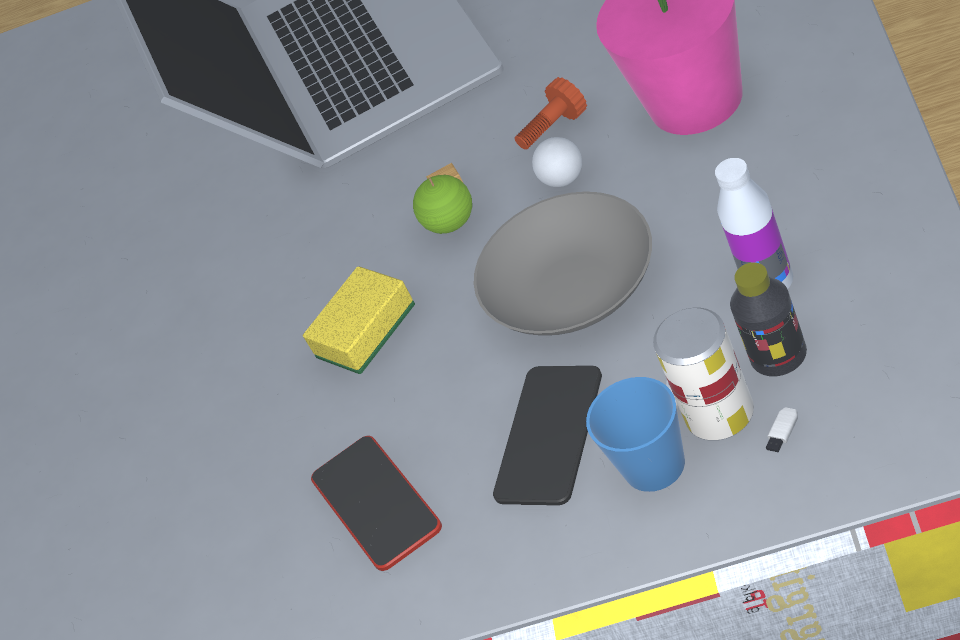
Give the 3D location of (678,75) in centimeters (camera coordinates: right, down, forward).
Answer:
(20.3, -25.0, 201.2)

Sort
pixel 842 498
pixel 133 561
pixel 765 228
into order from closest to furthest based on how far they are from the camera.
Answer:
1. pixel 842 498
2. pixel 765 228
3. pixel 133 561

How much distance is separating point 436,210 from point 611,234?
7.58 inches

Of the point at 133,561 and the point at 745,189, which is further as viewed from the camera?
the point at 133,561

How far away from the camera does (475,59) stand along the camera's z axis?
227.7 centimetres

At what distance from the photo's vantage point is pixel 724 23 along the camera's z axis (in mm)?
1993

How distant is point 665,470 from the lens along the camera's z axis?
1785 mm

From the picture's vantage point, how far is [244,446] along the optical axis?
2018mm

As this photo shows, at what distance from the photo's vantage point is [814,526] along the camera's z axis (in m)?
1.727

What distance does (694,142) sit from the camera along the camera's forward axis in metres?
2.087

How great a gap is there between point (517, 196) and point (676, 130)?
0.605 feet

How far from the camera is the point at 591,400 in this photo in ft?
6.212

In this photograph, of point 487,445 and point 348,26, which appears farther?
point 348,26

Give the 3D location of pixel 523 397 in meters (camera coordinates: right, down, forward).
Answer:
(0.043, 0.076, 1.924)

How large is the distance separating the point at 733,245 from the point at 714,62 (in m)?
0.243

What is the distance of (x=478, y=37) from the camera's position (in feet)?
7.551

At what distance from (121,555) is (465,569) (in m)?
0.380
